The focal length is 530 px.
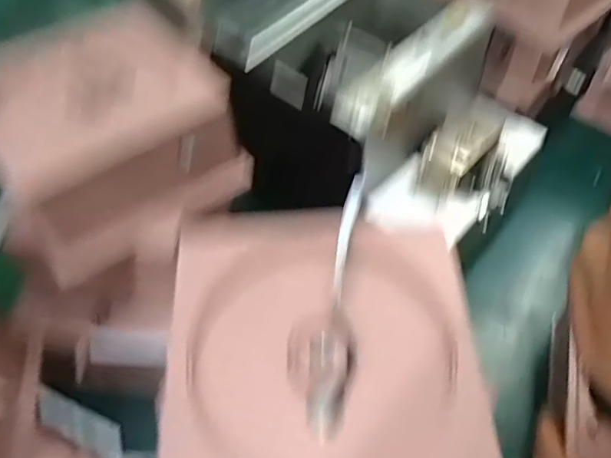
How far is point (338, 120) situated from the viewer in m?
0.277

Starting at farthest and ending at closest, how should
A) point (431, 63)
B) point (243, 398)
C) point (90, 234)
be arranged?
1. point (431, 63)
2. point (90, 234)
3. point (243, 398)

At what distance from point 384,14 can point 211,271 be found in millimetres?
236

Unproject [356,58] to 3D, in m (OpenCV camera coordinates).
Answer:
(0.032, -0.106, 0.332)

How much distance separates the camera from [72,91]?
0.880 ft

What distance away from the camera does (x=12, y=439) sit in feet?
0.863

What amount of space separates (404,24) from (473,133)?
0.095m

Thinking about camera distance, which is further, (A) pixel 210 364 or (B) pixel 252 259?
(B) pixel 252 259

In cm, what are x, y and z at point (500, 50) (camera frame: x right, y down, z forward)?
(13.7, -12.5, 36.7)

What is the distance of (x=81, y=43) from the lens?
28.5 centimetres

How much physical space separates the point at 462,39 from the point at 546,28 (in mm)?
72

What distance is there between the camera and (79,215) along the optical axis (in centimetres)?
26.1

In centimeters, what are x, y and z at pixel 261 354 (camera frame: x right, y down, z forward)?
(-1.6, 4.5, 18.9)

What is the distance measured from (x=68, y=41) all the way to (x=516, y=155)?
0.275 m

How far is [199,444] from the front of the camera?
0.164 m

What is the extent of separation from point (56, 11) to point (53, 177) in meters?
0.613

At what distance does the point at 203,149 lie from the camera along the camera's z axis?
277 mm

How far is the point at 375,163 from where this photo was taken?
12.90 inches

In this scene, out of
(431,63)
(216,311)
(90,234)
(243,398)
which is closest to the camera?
(243,398)

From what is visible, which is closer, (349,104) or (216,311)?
(216,311)

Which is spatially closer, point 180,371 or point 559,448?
point 180,371

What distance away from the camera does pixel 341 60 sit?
33.8cm

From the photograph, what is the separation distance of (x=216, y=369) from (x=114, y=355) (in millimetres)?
142
